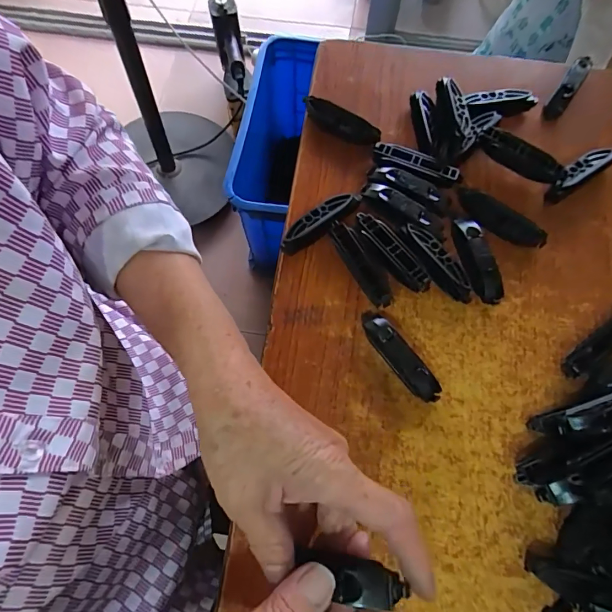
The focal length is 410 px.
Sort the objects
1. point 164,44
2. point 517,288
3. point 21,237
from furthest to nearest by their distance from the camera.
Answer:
1. point 164,44
2. point 517,288
3. point 21,237

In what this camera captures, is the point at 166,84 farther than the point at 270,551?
Yes

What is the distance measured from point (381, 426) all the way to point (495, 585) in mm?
124

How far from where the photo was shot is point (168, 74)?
4.015 feet

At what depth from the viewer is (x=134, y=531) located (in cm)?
31.2

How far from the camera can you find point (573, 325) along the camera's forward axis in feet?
1.093

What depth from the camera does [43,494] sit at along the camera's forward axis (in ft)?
0.677

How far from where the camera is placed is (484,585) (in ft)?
0.907

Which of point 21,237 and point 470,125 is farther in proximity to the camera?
point 470,125

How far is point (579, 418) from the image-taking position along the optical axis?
284mm

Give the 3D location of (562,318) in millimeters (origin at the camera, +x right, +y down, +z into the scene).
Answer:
(209, 10, 335)

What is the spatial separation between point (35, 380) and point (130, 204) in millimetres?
116

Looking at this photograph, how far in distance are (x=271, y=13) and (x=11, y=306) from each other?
58.77 inches

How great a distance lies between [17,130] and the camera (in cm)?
22.0

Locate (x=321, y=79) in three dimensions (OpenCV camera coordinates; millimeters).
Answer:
(16, -232, 423)

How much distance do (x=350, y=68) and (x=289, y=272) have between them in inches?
8.82

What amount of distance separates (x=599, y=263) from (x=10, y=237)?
0.419m

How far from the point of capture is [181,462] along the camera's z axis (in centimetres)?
34.5

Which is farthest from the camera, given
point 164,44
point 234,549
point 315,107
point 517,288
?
point 164,44

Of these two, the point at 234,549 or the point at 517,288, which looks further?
the point at 517,288

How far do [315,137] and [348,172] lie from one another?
5.0 centimetres

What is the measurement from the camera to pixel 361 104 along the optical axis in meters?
0.415

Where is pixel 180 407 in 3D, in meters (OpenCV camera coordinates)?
(-0.112, 0.090, 0.368)
